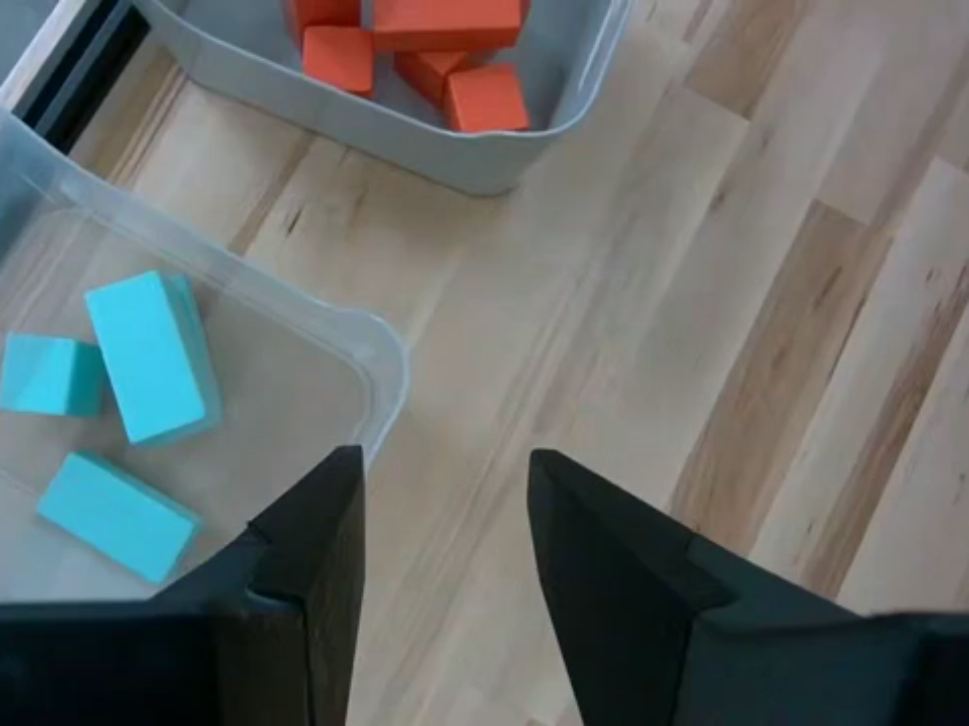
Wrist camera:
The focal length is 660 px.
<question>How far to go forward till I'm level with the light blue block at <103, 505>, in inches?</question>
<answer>5in</answer>
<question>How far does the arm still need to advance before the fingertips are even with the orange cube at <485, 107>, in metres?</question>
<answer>0.20m</answer>
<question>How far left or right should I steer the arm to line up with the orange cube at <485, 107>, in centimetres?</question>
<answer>right by 2cm</answer>
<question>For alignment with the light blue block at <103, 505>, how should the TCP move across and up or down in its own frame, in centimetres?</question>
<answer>left by 13cm / down by 9cm</answer>
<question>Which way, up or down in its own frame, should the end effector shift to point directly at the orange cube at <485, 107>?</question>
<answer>up</answer>
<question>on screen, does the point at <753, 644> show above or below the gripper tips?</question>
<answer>below</answer>
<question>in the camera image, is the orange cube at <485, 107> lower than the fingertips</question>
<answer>no</answer>
